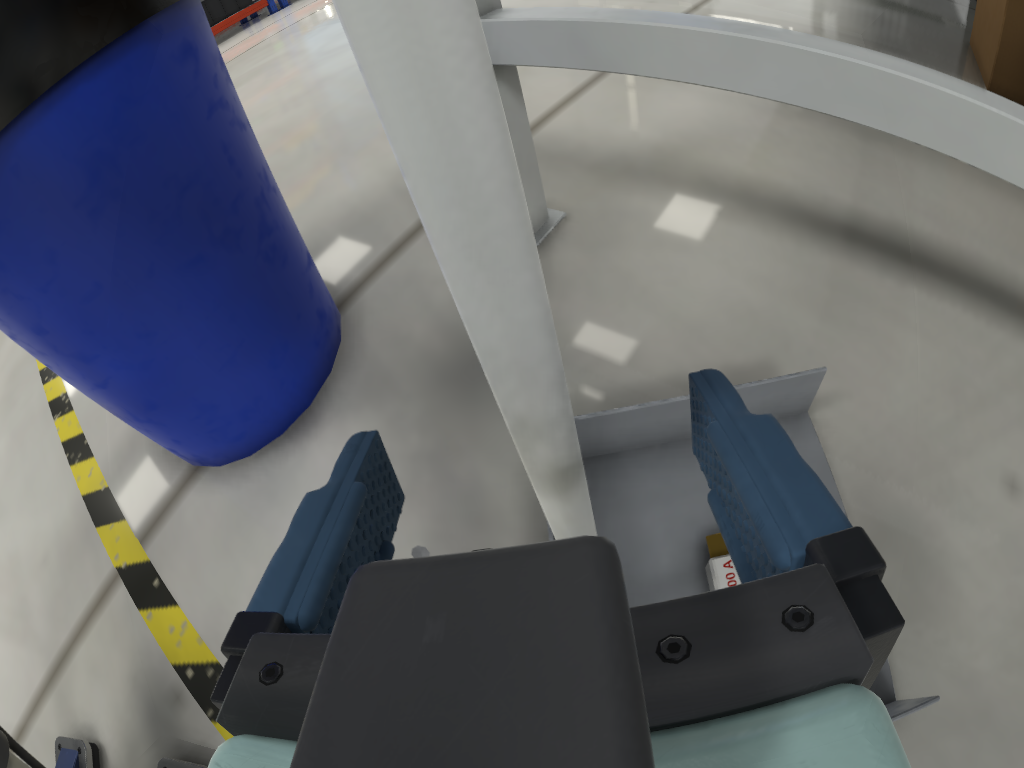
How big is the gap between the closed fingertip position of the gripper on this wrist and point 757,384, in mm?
287

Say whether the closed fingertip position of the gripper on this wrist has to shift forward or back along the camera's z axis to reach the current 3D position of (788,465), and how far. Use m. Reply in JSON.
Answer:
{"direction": "back", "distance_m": 0.059}

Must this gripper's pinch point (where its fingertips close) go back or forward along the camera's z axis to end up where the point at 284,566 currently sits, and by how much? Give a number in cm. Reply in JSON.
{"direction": "back", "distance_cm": 5.3}

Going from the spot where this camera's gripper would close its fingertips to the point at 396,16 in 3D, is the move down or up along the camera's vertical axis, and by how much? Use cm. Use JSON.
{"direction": "up", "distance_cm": 6.1}

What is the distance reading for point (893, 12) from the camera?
1.068 meters

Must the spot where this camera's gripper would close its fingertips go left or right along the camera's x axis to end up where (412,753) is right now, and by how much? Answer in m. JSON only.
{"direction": "left", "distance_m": 0.016}

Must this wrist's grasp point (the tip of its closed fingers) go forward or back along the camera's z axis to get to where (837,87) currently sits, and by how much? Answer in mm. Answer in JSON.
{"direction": "forward", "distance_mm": 111}

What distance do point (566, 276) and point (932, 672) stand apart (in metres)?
0.544

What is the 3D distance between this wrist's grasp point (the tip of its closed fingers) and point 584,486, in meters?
0.025

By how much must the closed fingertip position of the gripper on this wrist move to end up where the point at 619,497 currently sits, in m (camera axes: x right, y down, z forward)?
(0.082, 0.077, 0.260)

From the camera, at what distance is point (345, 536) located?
0.378ft

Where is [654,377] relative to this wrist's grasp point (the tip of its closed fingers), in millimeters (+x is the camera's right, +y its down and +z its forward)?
(128, -24, 325)

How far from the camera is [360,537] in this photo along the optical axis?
12.7 cm

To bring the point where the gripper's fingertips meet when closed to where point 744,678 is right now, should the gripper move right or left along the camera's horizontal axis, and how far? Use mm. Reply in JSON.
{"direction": "right", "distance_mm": 21}

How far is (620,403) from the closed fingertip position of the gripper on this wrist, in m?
0.330

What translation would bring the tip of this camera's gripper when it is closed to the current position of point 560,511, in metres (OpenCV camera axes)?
(0.009, 0.026, 0.013)

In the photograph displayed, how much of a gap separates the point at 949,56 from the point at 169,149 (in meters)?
1.706

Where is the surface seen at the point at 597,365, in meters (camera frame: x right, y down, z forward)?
(0.084, -0.018, 0.504)

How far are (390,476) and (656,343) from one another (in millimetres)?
398

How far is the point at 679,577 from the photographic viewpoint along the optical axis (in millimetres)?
367
